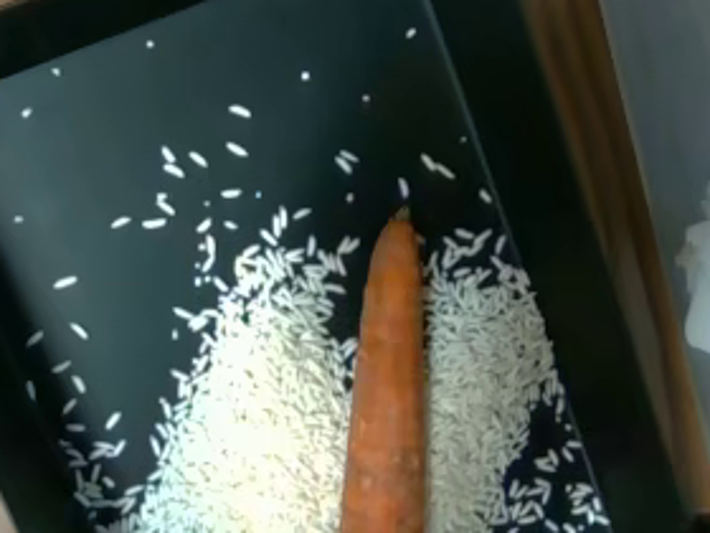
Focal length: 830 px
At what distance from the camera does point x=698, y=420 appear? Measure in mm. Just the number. 312
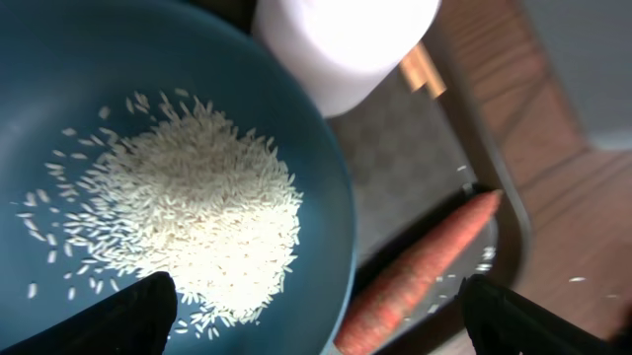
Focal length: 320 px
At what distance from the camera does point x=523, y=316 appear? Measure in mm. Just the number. 70
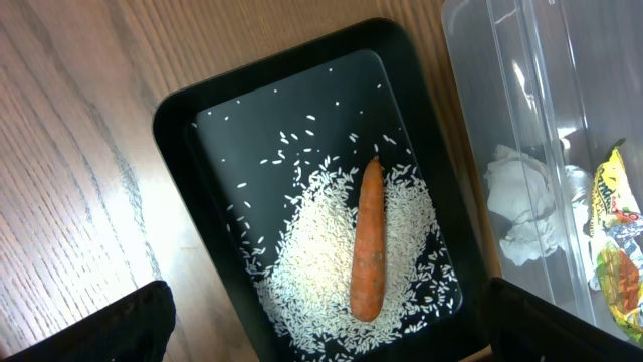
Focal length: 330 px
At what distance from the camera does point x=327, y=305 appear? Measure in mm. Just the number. 281
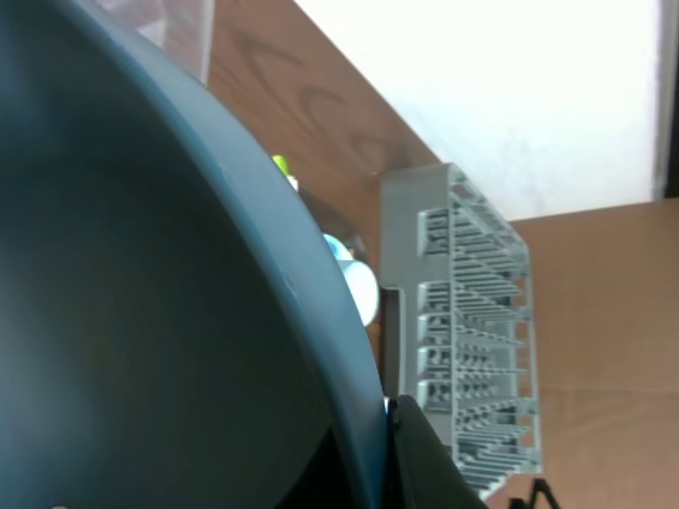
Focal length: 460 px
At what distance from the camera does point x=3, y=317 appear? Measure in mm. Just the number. 158
